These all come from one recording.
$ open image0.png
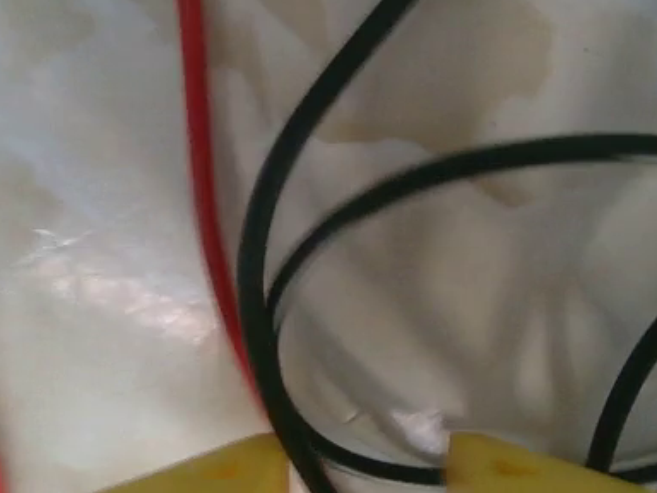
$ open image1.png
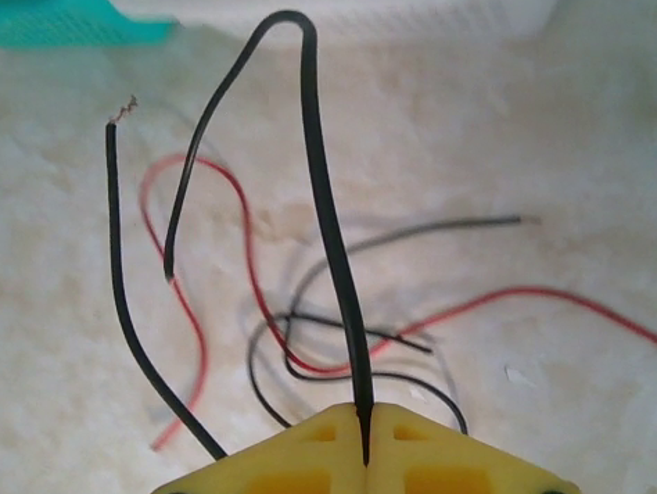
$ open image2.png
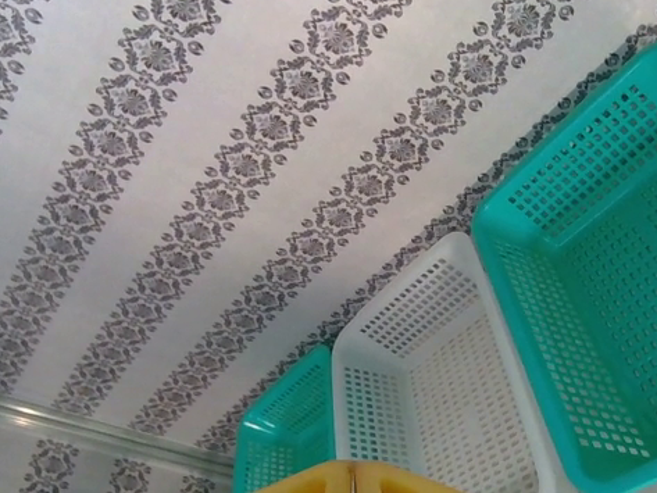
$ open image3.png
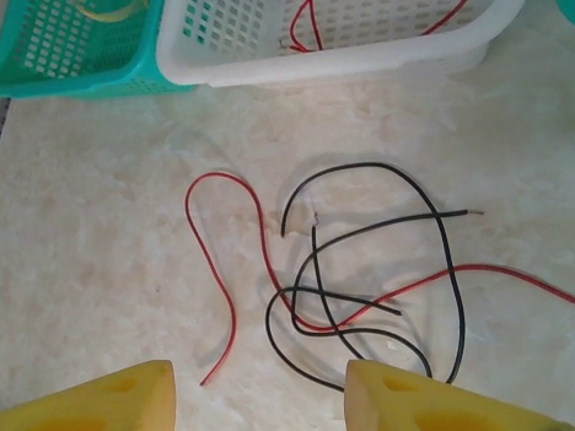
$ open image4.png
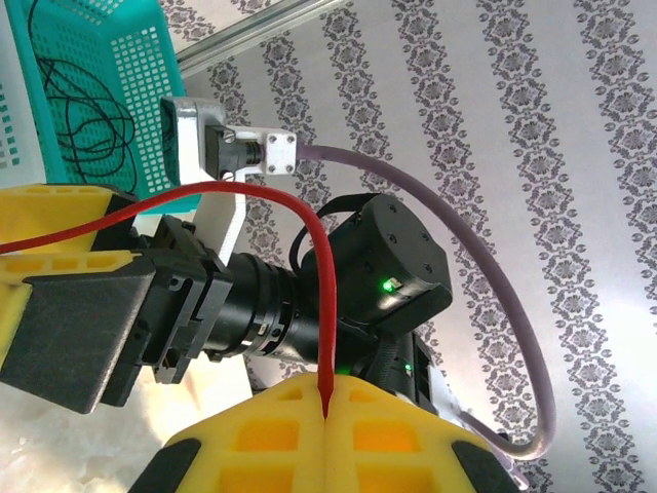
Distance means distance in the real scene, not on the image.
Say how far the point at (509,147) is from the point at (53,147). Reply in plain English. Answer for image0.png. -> My estimate is 6.3 centimeters.
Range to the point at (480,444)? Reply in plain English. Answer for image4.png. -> The camera is 6.4 centimeters from the point at (480,444).
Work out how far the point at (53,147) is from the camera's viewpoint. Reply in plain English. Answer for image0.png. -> 9.6 centimeters.
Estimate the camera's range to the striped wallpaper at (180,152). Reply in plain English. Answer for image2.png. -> About 62.4 centimeters from the camera.
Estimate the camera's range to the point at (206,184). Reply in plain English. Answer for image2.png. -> It's roughly 65.3 centimeters from the lens.
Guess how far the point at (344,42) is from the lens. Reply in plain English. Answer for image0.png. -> I'd say 8.6 centimeters.
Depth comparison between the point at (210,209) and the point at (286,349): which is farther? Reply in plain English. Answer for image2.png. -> The farther one is the point at (286,349).
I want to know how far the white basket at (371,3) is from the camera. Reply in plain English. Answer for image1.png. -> Around 22.5 centimeters.
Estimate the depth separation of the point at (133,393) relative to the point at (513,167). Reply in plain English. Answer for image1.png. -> 7.3 centimeters farther.
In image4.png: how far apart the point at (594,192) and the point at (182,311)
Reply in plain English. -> That's roughly 70.0 centimeters.
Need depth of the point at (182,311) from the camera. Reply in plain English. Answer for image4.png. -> Depth: 16.6 centimeters.
